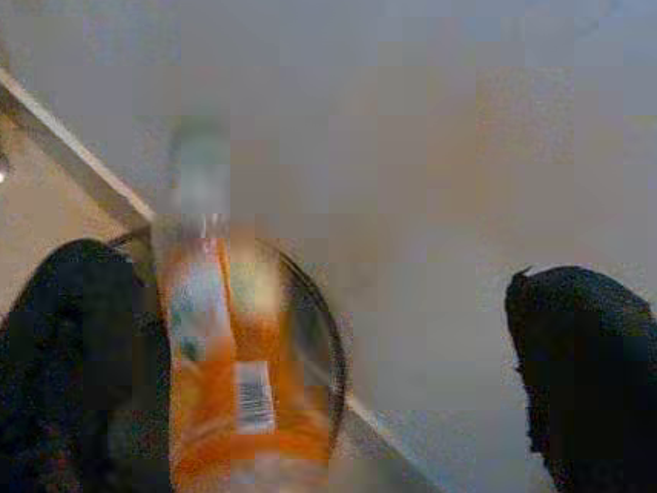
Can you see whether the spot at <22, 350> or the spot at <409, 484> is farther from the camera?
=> The spot at <409, 484>, it's more distant.
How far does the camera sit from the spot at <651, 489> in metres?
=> The spot at <651, 489> sits about 0.068 metres away.
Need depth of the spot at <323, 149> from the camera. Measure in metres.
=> Its depth is about 0.393 metres.
